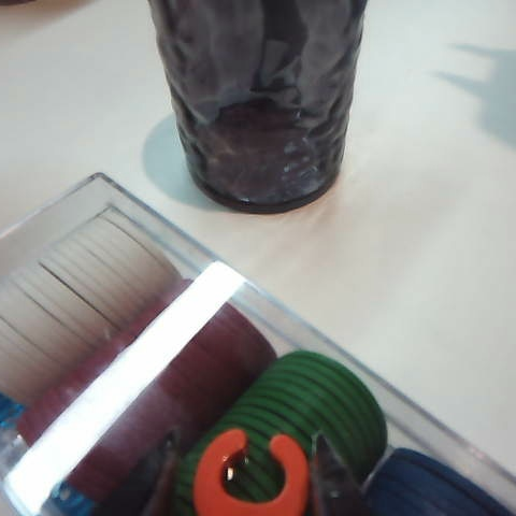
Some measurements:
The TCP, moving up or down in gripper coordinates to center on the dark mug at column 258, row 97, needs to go 5 centimetres up.
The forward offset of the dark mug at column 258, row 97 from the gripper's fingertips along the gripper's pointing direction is 10 centimetres.
